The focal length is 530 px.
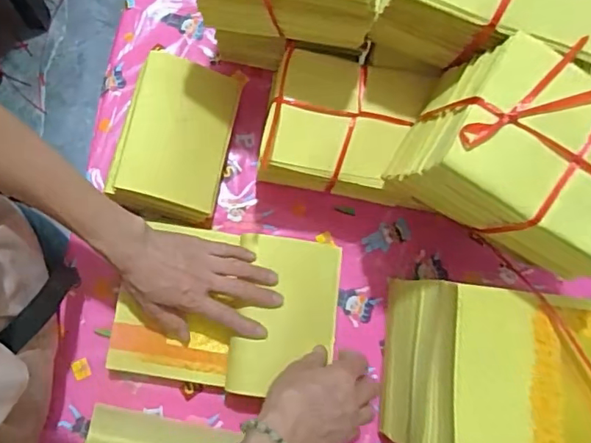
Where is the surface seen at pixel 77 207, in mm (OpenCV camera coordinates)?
(-189, -12, 436)

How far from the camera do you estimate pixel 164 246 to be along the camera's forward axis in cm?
50.4

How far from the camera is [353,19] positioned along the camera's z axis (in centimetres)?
44.6

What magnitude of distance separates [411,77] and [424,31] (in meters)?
0.073

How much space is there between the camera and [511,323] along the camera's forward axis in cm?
49.1

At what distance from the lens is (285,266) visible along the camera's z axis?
1.881ft

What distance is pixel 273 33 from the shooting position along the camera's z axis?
516 mm

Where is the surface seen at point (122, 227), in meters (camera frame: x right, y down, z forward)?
(-0.159, 0.006, 0.467)

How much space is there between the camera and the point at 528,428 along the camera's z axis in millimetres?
488

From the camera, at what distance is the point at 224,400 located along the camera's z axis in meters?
0.601

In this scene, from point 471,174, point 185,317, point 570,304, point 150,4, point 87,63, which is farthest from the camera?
point 87,63

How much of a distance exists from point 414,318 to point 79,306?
0.361 metres

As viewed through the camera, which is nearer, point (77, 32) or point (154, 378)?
point (154, 378)

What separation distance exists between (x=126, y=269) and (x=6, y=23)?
1365 mm

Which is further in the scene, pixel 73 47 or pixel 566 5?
pixel 73 47

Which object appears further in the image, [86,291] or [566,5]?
[86,291]

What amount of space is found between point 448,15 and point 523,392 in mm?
314

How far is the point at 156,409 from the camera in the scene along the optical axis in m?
0.587

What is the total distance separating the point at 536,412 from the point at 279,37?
15.80 inches

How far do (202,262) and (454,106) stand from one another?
269 millimetres

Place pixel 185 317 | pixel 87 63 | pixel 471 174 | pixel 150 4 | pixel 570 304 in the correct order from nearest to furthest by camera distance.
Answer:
pixel 471 174 → pixel 570 304 → pixel 185 317 → pixel 150 4 → pixel 87 63

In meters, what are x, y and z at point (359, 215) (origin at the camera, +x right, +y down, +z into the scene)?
(0.072, -0.009, 0.651)

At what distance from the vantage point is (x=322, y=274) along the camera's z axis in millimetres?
576
